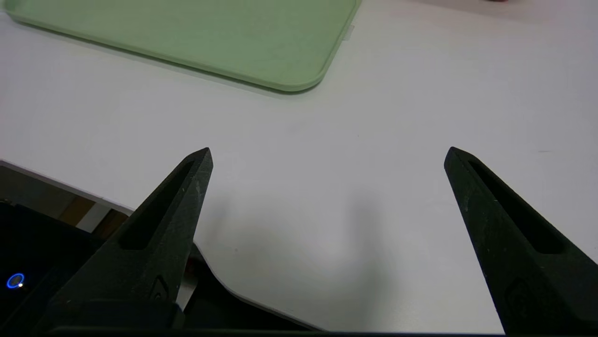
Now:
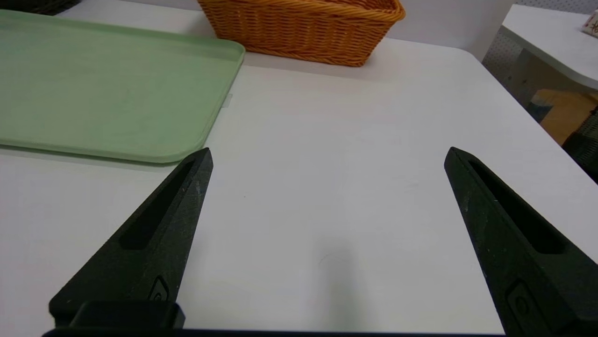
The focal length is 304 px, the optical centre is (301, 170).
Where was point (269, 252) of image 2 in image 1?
[375, 191]
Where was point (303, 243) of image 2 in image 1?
[408, 189]
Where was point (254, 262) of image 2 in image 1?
[361, 197]
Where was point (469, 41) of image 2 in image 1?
out of view
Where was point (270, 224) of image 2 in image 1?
[379, 166]
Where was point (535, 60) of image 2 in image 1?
out of view
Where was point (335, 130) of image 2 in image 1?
[459, 78]
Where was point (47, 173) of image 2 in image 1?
[195, 88]
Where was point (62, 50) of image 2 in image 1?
out of view
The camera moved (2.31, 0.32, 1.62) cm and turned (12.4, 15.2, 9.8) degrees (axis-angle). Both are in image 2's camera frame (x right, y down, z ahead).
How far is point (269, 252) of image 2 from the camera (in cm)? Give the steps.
Same point in image 1: (375, 191)
Lens distortion: small
Corrected for the turn = (375, 191) rotated by (-12.4, -15.2, -9.8) degrees = (302, 251)
Shift in x = 302 - 269 = 33 px
Pixels from centre = 302 - 301 = 1 px
Depth = (focal length × move right - pixels from centre × move ahead) / shift = (304 × 2.31 - 1 × 1.62) / 33 = (702.24 - 1.62) / 33 = 700.62 / 33 = 21.2 cm
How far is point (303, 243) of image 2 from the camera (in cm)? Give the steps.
Same point in image 1: (408, 189)
Lens distortion: small
Corrected for the turn = (408, 189) rotated by (-12.4, -15.2, -9.8) degrees = (332, 242)
Shift in x = 332 - 303 = 29 px
Pixels from centre = 332 - 301 = 31 px
Depth = (focal length × move right - pixels from centre × move ahead) / shift = (304 × 2.31 - 31 × 1.62) / 29 = (702.24 - 50.22) / 29 = 652.02 / 29 = 22.5 cm
